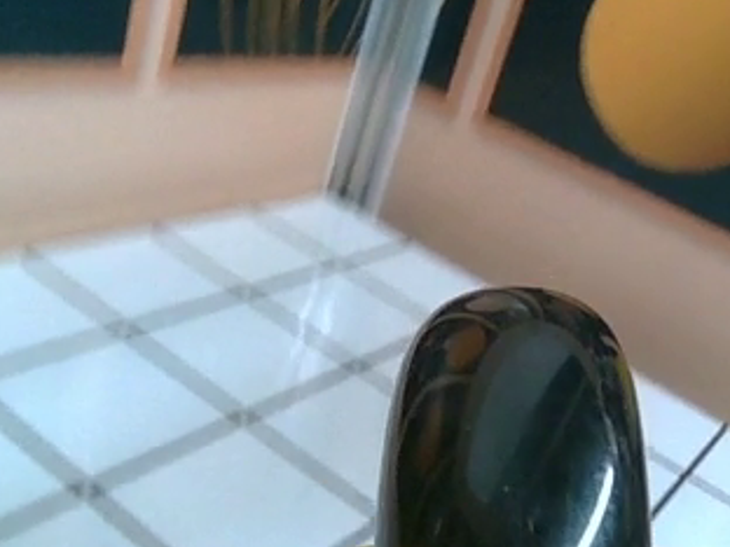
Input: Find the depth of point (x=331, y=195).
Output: 34.9 in
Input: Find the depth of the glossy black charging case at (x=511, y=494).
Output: 2.4 in
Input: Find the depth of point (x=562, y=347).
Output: 2.8 in
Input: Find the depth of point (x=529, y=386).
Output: 2.7 in
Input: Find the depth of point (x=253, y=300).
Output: 25.2 in
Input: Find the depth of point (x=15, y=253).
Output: 24.3 in
